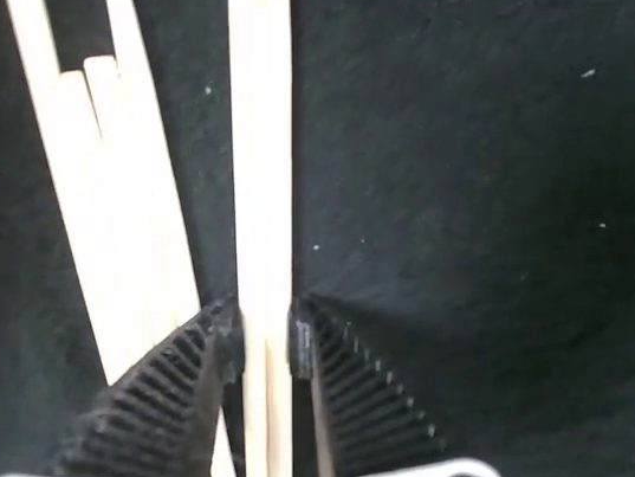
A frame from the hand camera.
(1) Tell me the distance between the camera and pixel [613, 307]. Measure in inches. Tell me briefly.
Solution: The camera is separated from pixel [613, 307] by 4.8 in.
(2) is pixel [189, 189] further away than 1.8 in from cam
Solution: yes
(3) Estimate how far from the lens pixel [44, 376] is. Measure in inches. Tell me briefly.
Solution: The scene depth at pixel [44, 376] is 4.8 in.
